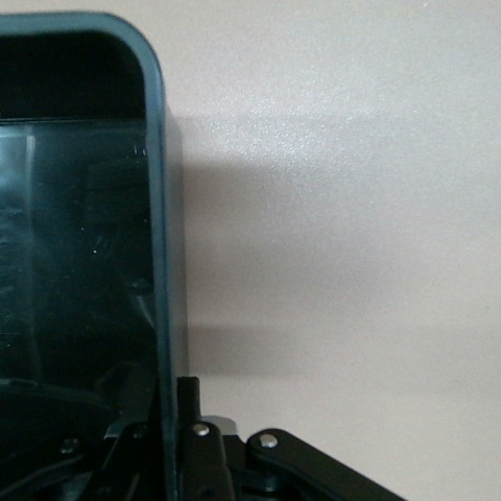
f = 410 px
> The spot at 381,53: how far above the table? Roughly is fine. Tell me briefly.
The spot at 381,53 is 0 cm above the table.
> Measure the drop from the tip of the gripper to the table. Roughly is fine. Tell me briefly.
The tool tip's height over the table is 5 cm.
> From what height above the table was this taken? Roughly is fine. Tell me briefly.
The lens's height over the table is 20 cm.
